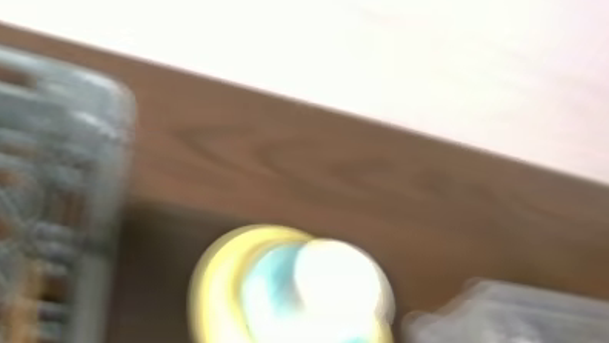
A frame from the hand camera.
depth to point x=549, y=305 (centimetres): 52.1
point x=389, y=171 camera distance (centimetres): 65.8
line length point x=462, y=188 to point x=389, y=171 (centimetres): 11.9
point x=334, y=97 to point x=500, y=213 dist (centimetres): 28.0
